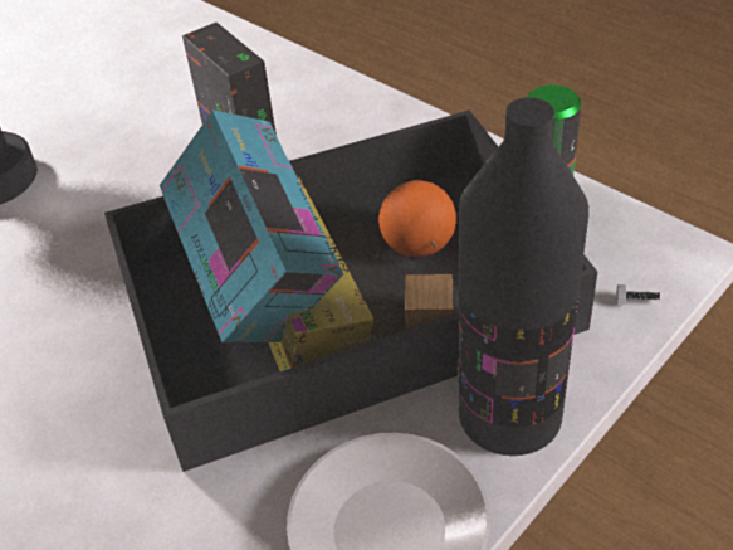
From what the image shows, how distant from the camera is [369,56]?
2875mm

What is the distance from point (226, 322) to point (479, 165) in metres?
0.35

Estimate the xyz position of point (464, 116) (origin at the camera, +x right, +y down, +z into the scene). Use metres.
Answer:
(0.101, -0.163, 0.999)

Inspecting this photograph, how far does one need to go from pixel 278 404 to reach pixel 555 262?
0.27 m

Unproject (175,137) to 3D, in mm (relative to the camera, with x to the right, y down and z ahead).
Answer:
(-220, -158, 1127)

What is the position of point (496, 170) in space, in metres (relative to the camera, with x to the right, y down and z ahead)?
(0.084, -0.067, 0.625)

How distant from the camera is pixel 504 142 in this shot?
617mm

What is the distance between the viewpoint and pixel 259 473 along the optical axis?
0.80 metres

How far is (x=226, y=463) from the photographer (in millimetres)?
806

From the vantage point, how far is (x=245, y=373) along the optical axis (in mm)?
869

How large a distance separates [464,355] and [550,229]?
0.513 ft

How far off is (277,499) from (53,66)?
0.73 m

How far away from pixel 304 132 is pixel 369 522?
0.51 m

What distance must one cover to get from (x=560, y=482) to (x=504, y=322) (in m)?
0.19

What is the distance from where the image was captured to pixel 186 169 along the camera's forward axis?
0.84 metres

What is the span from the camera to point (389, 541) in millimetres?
741

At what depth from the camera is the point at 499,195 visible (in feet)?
2.05

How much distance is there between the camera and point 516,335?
0.69 m
